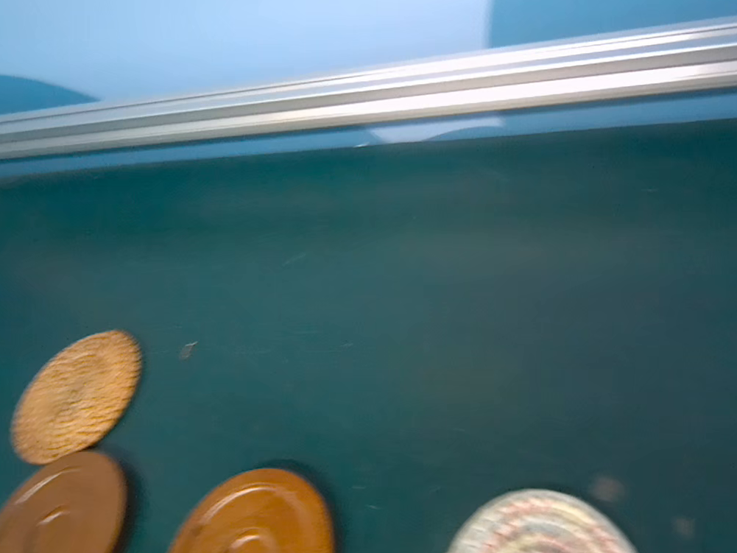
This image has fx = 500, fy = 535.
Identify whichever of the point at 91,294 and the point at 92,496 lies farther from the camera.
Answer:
point at 91,294
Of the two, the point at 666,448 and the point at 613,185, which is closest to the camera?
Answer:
point at 666,448
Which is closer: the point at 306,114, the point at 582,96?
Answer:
point at 582,96
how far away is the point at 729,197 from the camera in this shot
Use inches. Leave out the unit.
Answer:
12.7
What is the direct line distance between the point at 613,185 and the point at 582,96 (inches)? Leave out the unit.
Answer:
2.8
